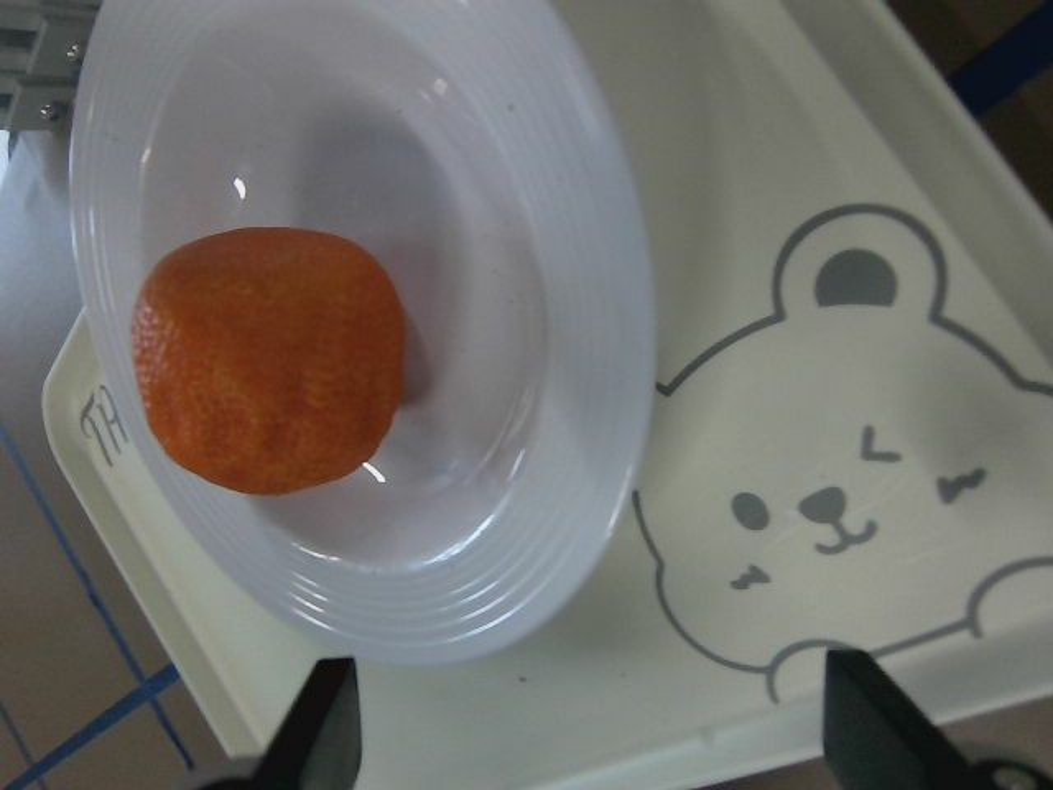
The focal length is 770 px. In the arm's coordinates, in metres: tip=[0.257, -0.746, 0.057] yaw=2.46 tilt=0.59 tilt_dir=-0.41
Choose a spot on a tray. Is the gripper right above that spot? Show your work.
Tray: pixel (849, 451)
Going straight down, the gripper lands at: (692, 558)
Offset right in the picture ≈ 0.037 m
Offset up in the picture ≈ 0.038 m
Picture right, in the arm's axes = (cos(yaw), sin(yaw)) = (cos(2.46), sin(2.46)) = (-0.777, 0.630)
Picture up, in the arm's axes = (-sin(yaw), cos(yaw)) = (-0.630, -0.777)
Move = offset right × picture right + offset up × picture up = 0.037 × (-0.777, 0.630) + 0.038 × (-0.630, -0.777) = (-0.053, -0.006) m
New position = tip + move = (0.257, -0.746) + (-0.053, -0.006) = (0.204, -0.752) m
Distance to move = √((-0.053)² + (-0.006)²) = 0.053 m
Lined up (within 0.02 m)? 0.053 ≥ 0.02, so no
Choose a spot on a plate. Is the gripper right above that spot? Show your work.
Plate: pixel (433, 132)
Going straight down, the gripper lands at: (692, 558)
Offset right in the picture ≈ -0.076 m
Offset up in the picture ≈ 0.114 m
Picture right, in the arm's axes = (cos(yaw), sin(yaw)) = (cos(2.46), sin(2.46)) = (-0.777, 0.630)
Picture up, in the arm's axes = (-sin(yaw), cos(yaw)) = (-0.630, -0.777)
Move = offset right × picture right + offset up × picture up = -0.076 × (-0.777, 0.630) + 0.114 × (-0.630, -0.777) = (-0.013, -0.136) m
New position = tip + move = (0.257, -0.746) + (-0.013, -0.136) = (0.244, -0.882) m
Distance to move = √((-0.013)² + (-0.136)²) = 0.137 m
Lined up (within 0.02 m)? 0.137 ≥ 0.02, so no
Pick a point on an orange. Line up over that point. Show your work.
Orange: pixel (269, 329)
Going straight down, the gripper lands at: (692, 558)
Offset right in the picture ≈ -0.096 m
Offset up in the picture ≈ 0.065 m
Picture right, in the arm's axes = (cos(yaw), sin(yaw)) = (cos(2.46), sin(2.46)) = (-0.777, 0.630)
Picture up, in the arm's axes = (-sin(yaw), cos(yaw)) = (-0.630, -0.777)
Move = offset right × picture right + offset up × picture up = -0.096 × (-0.777, 0.630) + 0.065 × (-0.630, -0.777) = (0.034, -0.111) m
New position = tip + move = (0.257, -0.746) + (0.034, -0.111) = (0.291, -0.857) m
Distance to move = √(0.034² + (-0.111)²) = 0.116 m
Lined up before moving (within 0.02 m)? 0.116 ≥ 0.02, so no
